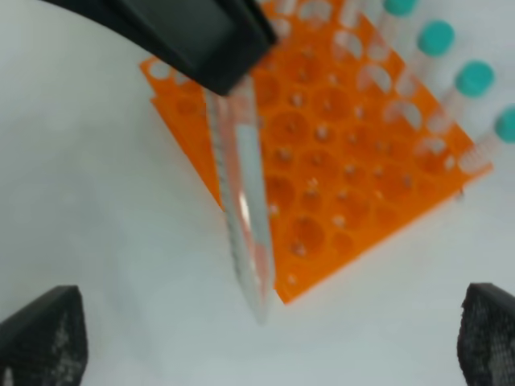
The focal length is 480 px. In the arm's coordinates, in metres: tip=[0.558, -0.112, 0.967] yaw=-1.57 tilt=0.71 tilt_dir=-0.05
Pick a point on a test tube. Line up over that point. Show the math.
Test tube: pixel (485, 150)
Spot straight below the gripper: (248, 345)
Offset right in the picture ≈ 0.157 m
Offset up in the picture ≈ 0.121 m
Picture right, in the arm's axes = (cos(yaw), sin(yaw)) = (cos(-1.57), sin(-1.57)) = (0.001, -1.000)
Picture up, in the arm's axes = (-sin(yaw), cos(yaw)) = (1.000, 0.001)
Move = offset right × picture right + offset up × picture up = 0.157 × (0.001, -1.000) + 0.121 × (1.000, 0.001) = (0.121, -0.157) m
New position = tip + move = (0.558, -0.112) + (0.121, -0.157) = (0.679, -0.269) m
Distance to move = √(0.121² + (-0.157)²) = 0.198 m
Lined up already (within 0.02 m)? 0.198 ≥ 0.02, so no
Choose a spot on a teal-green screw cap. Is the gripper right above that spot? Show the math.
Teal-green screw cap: pixel (475, 80)
Spot straight below the gripper: (248, 345)
Offset right in the picture ≈ 0.133 m
Offset up in the picture ≈ 0.148 m
Picture right, in the arm's axes = (cos(yaw), sin(yaw)) = (cos(-1.57), sin(-1.57)) = (0.001, -1.000)
Picture up, in the arm's axes = (-sin(yaw), cos(yaw)) = (1.000, 0.001)
Move = offset right × picture right + offset up × picture up = 0.133 × (0.001, -1.000) + 0.148 × (1.000, 0.001) = (0.148, -0.133) m
New position = tip + move = (0.558, -0.112) + (0.148, -0.133) = (0.706, -0.245) m
Distance to move = √(0.148² + (-0.133)²) = 0.199 m
Lined up (within 0.02 m)? 0.199 ≥ 0.02, so no
